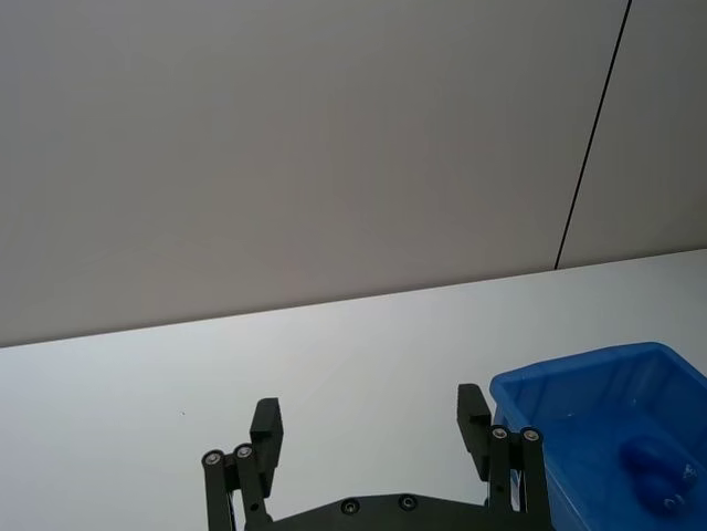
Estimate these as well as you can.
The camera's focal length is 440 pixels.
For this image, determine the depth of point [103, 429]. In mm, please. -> 383
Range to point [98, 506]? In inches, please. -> 13.0
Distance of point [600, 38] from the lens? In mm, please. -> 468
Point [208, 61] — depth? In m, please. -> 0.388
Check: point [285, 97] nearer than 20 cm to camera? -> Nope
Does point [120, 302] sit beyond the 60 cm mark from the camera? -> Nope
